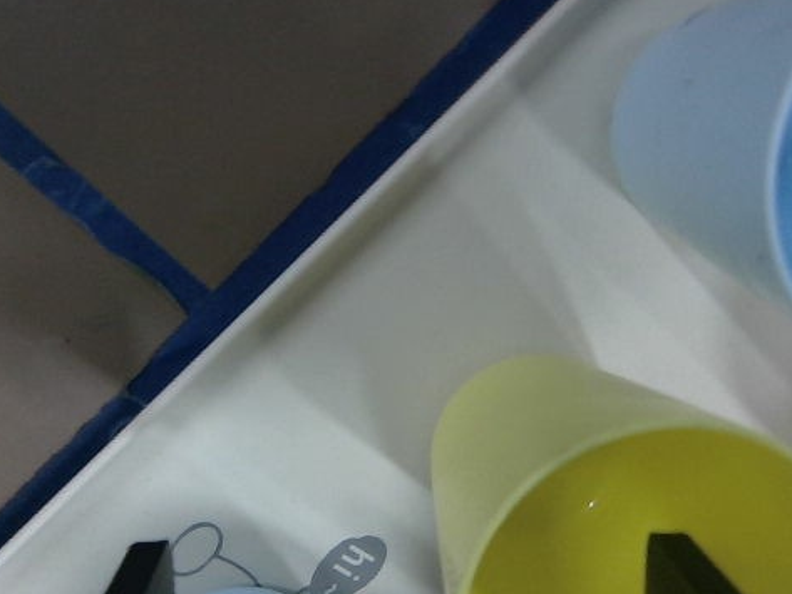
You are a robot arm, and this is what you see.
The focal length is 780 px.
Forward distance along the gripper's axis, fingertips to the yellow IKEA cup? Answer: 5 cm or so.
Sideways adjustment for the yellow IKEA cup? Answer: 4 cm right.
